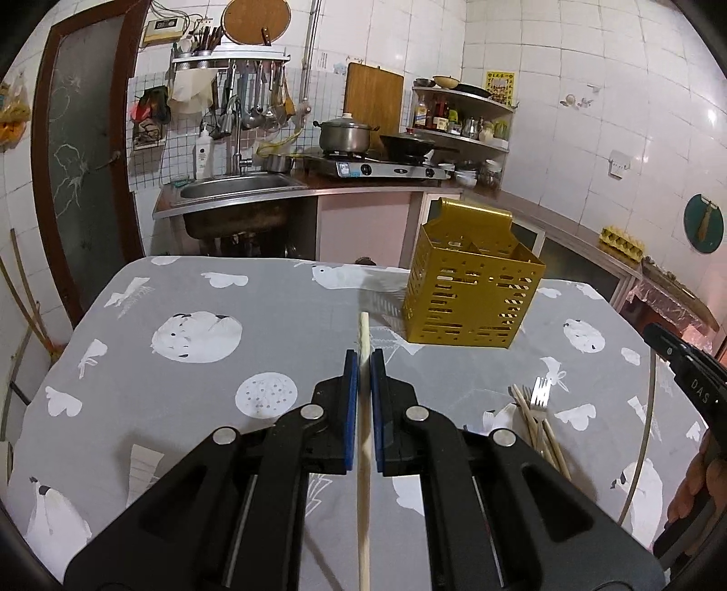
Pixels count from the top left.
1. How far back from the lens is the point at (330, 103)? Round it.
It's roughly 135 cm from the lens.
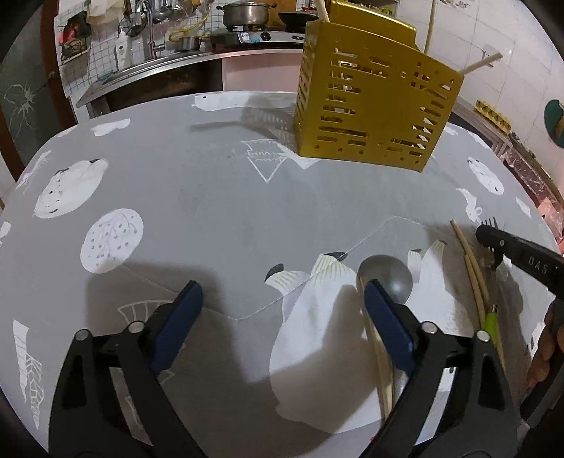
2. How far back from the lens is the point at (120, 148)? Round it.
It's roughly 19 cm from the lens.
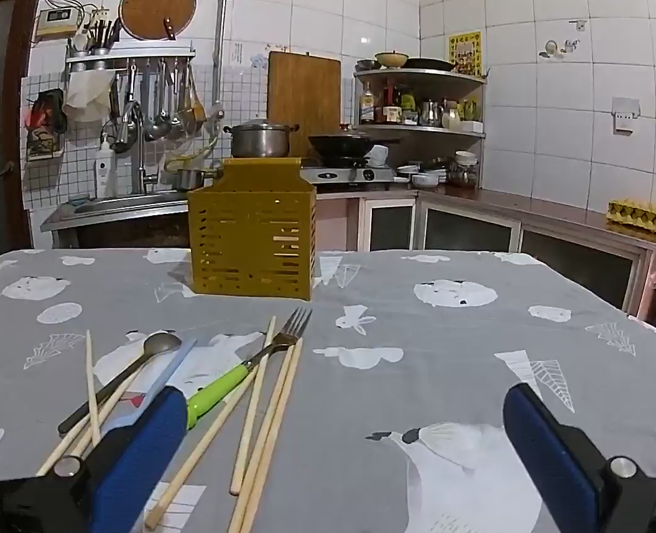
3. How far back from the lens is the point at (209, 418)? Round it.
It's roughly 24 cm from the lens.
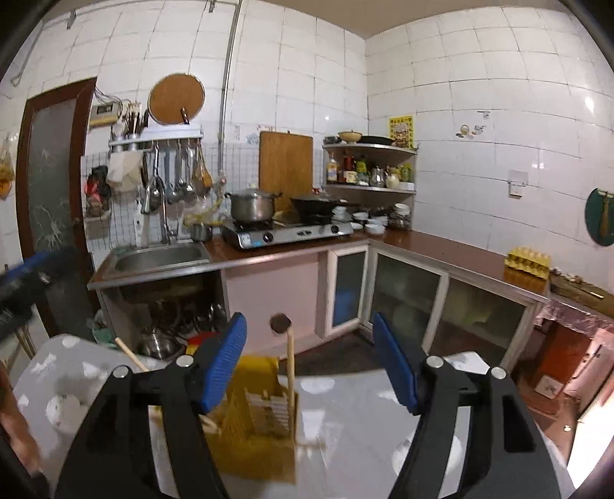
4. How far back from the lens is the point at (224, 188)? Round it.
It's roughly 138 cm from the lens.
